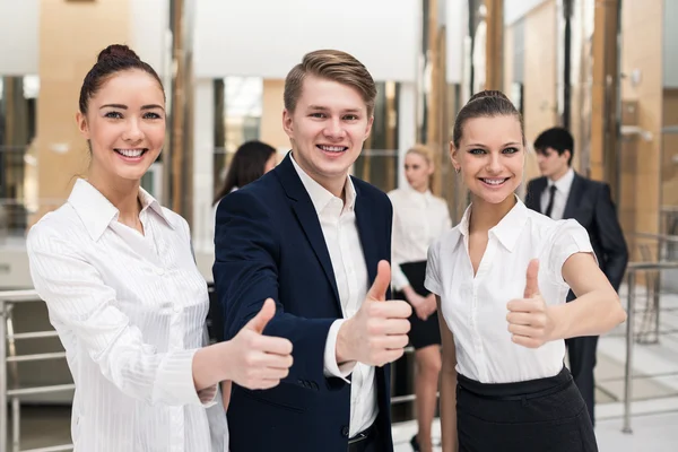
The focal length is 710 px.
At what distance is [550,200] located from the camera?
366 centimetres

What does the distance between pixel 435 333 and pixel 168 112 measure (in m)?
3.33

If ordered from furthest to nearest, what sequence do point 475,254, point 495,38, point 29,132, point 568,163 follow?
point 29,132 → point 495,38 → point 568,163 → point 475,254

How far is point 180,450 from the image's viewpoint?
131 cm

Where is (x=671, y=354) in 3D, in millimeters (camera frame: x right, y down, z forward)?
(2604, 1004, 5535)

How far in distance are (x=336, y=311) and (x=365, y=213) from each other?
0.86 ft

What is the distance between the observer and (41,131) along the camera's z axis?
7438mm

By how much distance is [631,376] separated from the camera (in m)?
3.58

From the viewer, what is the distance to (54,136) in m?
7.35

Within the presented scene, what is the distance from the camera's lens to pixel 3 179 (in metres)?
8.95

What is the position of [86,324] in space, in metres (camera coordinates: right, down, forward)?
(-0.41, 0.16, 1.15)

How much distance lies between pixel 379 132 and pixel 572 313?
29.3ft

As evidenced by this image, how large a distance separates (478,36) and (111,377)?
199 inches

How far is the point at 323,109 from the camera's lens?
4.54 feet

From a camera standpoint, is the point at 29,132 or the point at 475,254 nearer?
the point at 475,254

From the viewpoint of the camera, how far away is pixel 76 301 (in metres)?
1.17

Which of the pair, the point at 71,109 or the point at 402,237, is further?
the point at 71,109

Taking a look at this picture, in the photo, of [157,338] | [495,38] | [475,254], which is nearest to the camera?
[157,338]

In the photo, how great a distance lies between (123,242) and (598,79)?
15.3 ft

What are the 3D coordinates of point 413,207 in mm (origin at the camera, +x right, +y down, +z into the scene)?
(424, -107, 4051)

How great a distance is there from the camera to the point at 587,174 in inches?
205

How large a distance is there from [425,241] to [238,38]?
5992 mm

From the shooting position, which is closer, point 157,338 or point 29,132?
point 157,338
